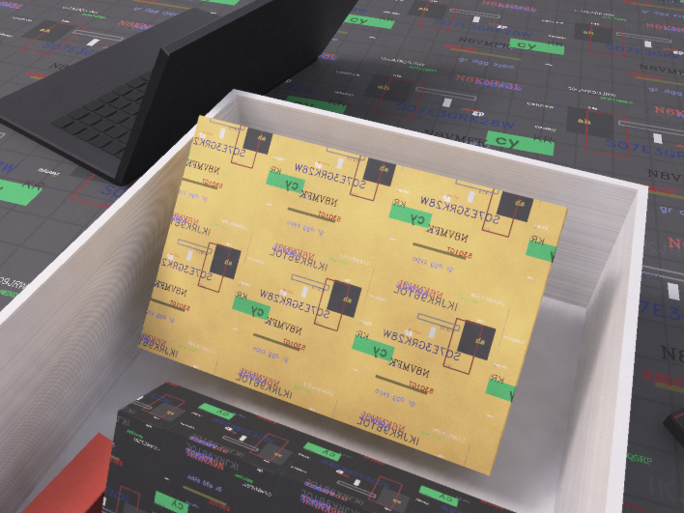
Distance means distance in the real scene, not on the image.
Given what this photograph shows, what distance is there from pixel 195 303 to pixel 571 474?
239 millimetres

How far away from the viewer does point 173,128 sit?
55.0cm

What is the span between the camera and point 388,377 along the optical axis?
35.2cm

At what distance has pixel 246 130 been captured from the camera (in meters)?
0.378

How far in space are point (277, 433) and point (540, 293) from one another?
0.155m

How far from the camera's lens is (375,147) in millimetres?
447

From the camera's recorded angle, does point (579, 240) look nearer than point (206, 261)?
No

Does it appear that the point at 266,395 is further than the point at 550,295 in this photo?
No

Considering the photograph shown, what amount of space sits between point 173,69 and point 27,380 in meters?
0.227

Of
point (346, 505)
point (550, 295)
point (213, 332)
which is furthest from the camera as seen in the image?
point (550, 295)

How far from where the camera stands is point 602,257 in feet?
1.426

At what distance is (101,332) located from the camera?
39.2 cm

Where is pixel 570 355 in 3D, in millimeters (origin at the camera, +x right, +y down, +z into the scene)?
(163, 70, 442)

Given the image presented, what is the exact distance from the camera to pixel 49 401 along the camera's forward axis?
363 mm

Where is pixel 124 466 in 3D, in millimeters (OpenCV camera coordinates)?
(-105, 101, 303)

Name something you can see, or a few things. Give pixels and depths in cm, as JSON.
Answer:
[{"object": "laptop", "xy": [184, 72], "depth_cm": 46.0}, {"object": "box", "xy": [354, 287], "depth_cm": 35.8}]

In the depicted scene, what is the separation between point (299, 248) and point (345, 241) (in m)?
0.028

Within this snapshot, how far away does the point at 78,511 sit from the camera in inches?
12.75
